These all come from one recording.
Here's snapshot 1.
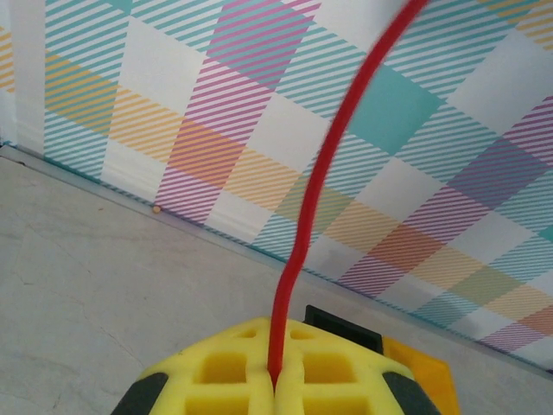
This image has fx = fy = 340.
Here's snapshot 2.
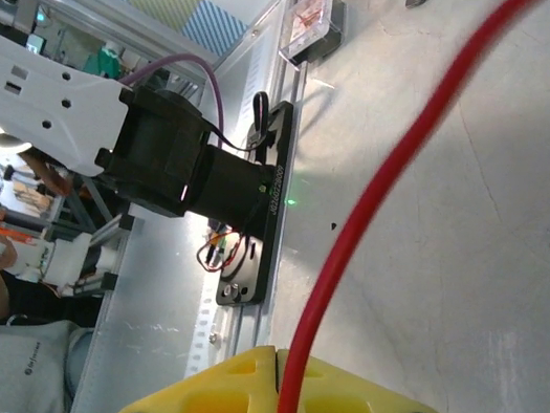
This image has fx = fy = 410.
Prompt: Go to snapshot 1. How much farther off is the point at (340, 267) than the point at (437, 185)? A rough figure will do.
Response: 14cm

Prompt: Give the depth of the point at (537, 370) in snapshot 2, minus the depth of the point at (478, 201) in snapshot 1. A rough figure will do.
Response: -31cm

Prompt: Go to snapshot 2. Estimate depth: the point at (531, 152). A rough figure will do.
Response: 19cm

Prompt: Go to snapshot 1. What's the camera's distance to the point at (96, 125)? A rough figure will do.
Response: 46cm

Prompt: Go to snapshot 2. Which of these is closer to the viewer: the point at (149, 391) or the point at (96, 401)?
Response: the point at (149, 391)

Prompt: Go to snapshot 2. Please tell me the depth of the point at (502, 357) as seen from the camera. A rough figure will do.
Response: 17cm

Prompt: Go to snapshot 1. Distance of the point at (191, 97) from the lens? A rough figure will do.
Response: 42cm

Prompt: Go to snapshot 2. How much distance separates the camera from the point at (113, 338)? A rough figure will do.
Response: 64cm

